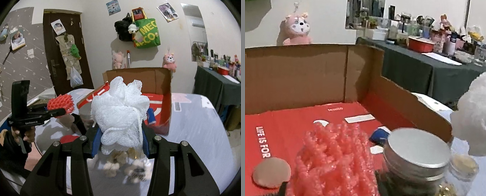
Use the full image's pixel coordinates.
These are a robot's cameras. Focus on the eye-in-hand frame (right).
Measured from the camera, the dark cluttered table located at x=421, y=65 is 40.0 inches away.
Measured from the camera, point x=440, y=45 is 57.0 inches away.
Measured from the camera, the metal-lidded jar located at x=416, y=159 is 6.2 inches away.
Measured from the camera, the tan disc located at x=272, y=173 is 10.2 inches away.
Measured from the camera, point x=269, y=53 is 15.4 inches away.
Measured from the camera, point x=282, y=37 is 47.5 inches away.
